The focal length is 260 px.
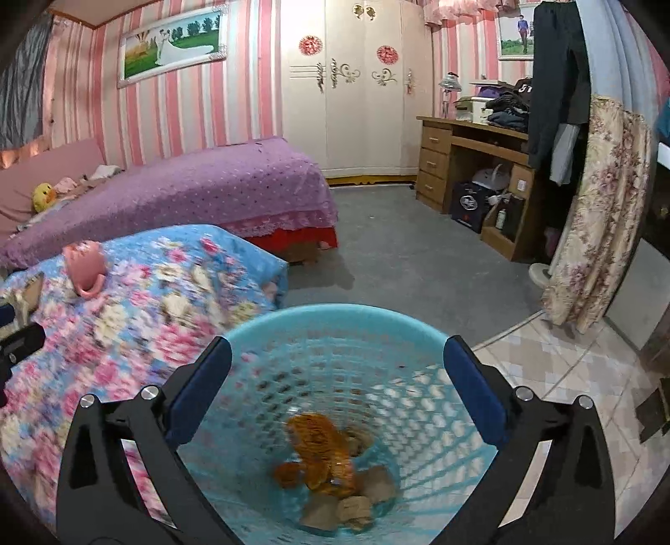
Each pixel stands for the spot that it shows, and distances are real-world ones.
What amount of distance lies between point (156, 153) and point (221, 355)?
318.5cm

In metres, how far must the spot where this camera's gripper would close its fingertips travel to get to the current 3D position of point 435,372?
0.139

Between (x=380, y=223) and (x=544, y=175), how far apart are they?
44.01 inches

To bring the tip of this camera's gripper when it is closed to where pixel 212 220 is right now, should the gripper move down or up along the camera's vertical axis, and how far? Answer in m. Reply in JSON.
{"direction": "up", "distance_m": 0.219}

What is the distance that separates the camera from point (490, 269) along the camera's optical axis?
122.3cm

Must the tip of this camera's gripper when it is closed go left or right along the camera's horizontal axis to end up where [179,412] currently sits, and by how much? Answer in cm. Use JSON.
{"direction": "left", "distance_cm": 5.0}

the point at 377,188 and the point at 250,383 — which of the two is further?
the point at 377,188

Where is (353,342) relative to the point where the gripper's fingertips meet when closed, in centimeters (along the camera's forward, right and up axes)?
(12.8, 1.8, -4.1)

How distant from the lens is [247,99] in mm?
2273

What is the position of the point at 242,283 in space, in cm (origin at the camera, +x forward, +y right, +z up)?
(38.5, -14.3, -2.5)

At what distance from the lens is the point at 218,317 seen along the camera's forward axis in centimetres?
29.9

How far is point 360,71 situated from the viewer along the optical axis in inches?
75.47

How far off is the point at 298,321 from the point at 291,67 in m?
2.375

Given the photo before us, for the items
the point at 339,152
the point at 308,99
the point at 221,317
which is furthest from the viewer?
the point at 339,152

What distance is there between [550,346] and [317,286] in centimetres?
104.9

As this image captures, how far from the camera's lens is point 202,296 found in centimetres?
29.5

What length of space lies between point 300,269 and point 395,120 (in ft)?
6.435

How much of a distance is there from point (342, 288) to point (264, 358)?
2.909 ft

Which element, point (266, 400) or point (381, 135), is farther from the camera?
point (381, 135)

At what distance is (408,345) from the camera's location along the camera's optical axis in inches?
9.08

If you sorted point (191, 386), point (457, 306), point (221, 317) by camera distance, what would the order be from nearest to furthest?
point (191, 386) → point (221, 317) → point (457, 306)

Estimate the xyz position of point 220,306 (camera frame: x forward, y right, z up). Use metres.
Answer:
(0.318, -0.151, -0.053)

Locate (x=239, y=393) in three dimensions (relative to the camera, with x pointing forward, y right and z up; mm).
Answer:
(221, -93, -124)

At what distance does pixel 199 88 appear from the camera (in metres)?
2.025

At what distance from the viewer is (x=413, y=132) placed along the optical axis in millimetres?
2368

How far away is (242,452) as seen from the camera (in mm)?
216

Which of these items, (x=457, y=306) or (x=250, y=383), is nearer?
(x=250, y=383)
